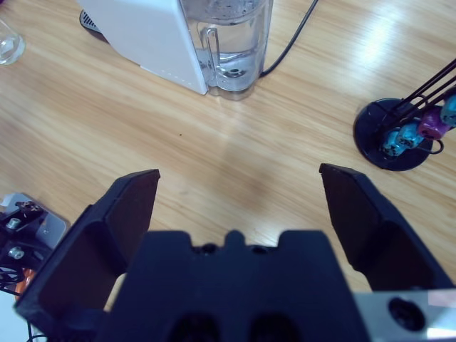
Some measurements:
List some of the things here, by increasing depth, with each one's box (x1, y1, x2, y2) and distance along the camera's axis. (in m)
purple coffee capsule: [418, 107, 451, 140], 0.208 m
clear glass cup: [180, 0, 273, 97], 0.222 m
white coffee machine: [78, 0, 273, 99], 0.235 m
blue coffee capsule: [396, 121, 424, 149], 0.239 m
blue coffee capsule: [382, 130, 406, 157], 0.271 m
black capsule holder: [353, 59, 456, 171], 0.305 m

